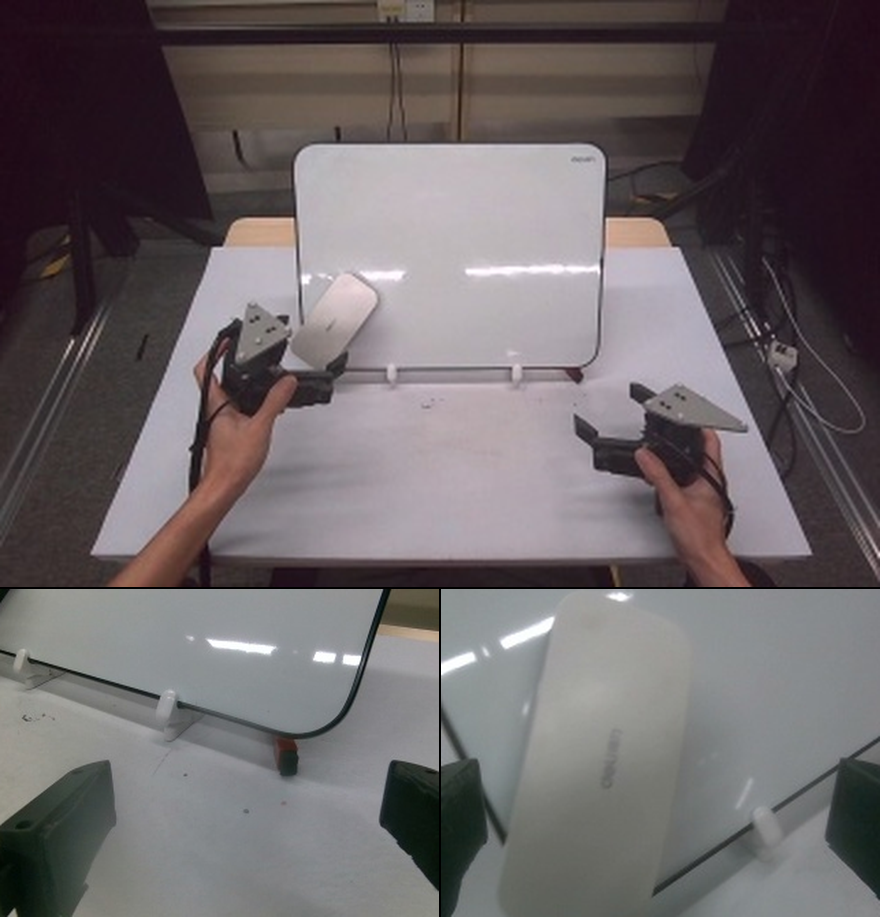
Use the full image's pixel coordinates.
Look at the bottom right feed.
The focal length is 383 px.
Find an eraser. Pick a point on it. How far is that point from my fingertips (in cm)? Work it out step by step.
Where the fingertips would meet: pixel (649, 775), depth: about 11.4 cm
Eraser: pixel (599, 768), depth: about 14.8 cm
Forward = object depth - fingertip depth = 14.8 - 11.4 = 3.4 cm
Right of the fingertips: about -1.6 cm
Down from the fingertips: about 0.0 cm
Distance = sqrt(forward^2 + right^2 + down^2) = sqrt(3.4^2 + (-1.6)^2 + 0.0^2) = 3.8 cm
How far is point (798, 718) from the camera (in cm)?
21.4
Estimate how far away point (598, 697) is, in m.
0.151
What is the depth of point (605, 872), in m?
0.147
